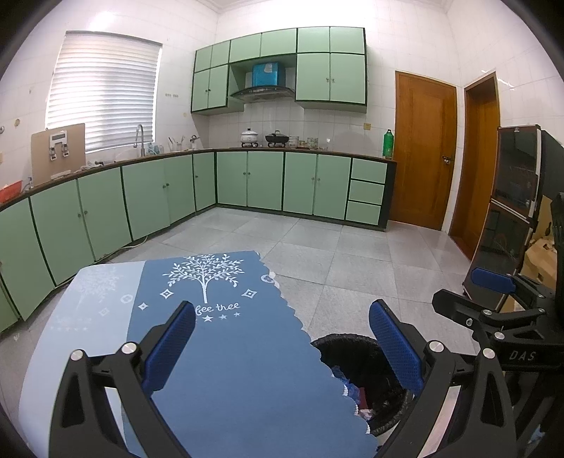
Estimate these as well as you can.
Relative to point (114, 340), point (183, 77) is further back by 1.80 m.
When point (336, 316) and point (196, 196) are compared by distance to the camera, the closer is point (336, 316).
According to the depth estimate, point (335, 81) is 1.78 m from the camera.
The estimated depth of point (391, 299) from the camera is 1.17 m.
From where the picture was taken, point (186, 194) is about 2.17 m away.
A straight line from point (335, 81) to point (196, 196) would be 2.02 m long.
